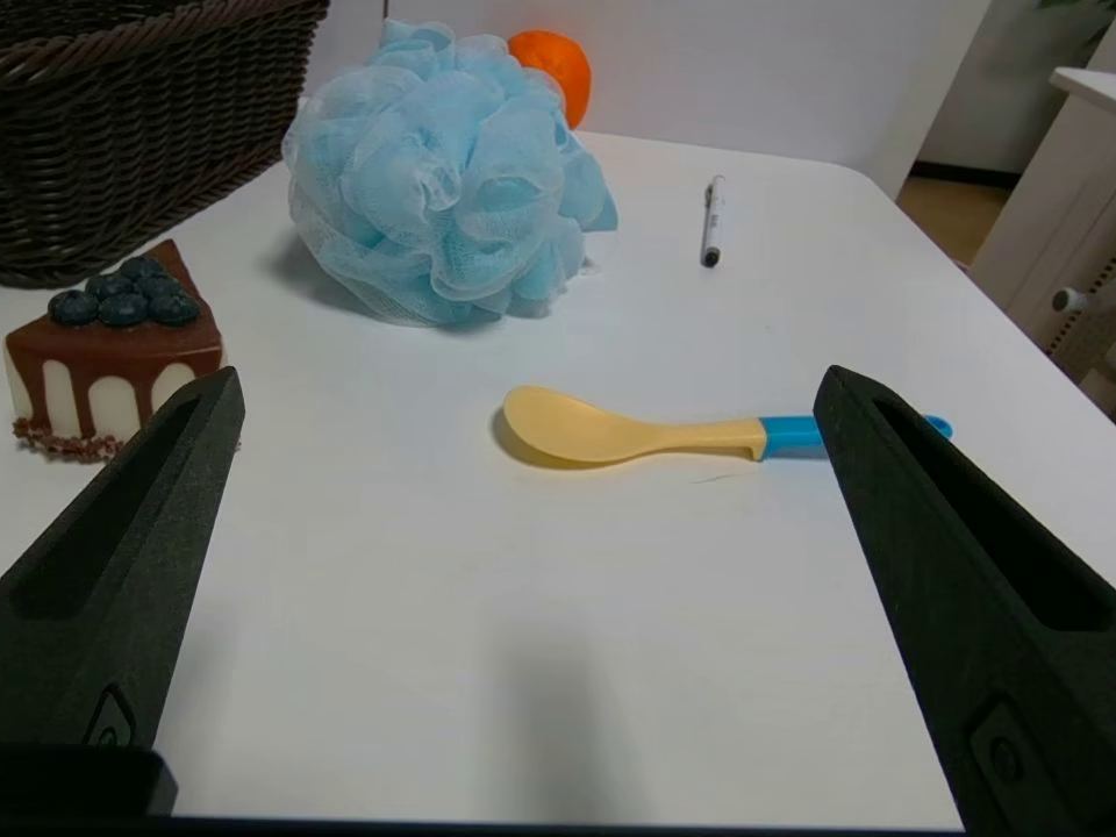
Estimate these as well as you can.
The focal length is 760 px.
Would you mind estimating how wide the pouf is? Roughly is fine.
135mm
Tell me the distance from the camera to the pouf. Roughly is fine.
291mm
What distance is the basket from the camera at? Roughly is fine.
288mm
